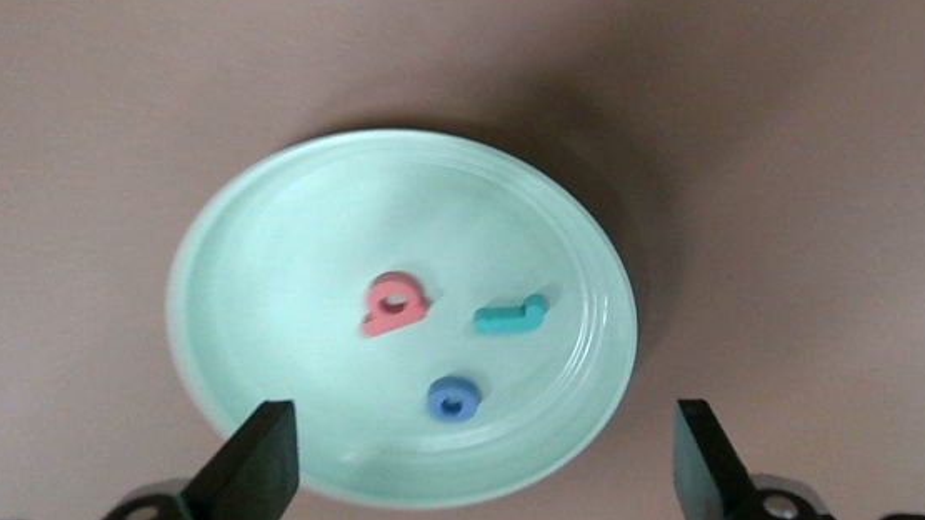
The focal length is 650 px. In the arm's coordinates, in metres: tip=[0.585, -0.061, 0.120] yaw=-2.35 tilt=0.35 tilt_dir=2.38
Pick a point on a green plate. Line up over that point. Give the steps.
Green plate: at (280, 259)
Where the gripper would land: (499, 206)
Offset right in the image ≈ -0.096 m
Offset up in the image ≈ -0.024 m
Image right, in the arm's axes = (cos(yaw), sin(yaw)) = (cos(-2.35), sin(-2.35)) = (-0.703, -0.711)
Image up, in the arm's axes = (-sin(yaw), cos(yaw)) = (0.711, -0.703)
Move = offset right × image right + offset up × image up = -0.096 × (-0.703, -0.711) + (-0.024) × (0.711, -0.703) = (0.050, 0.085) m
New position = tip + move = (0.585, -0.061) + (0.050, 0.085) = (0.635, 0.024) m
Length of the move = √(0.050² + 0.085²) = 0.099 m
Lined up already (within 0.02 m)? 0.099 ≥ 0.02, so no
